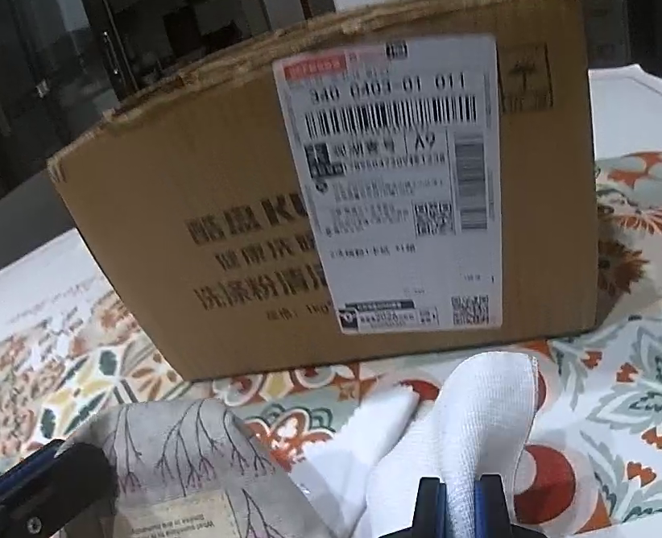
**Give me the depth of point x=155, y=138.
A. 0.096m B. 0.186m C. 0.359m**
B

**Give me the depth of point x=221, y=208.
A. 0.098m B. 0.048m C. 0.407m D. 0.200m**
D

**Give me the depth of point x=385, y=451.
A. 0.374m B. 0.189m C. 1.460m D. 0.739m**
B

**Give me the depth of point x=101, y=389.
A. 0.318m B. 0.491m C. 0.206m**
A

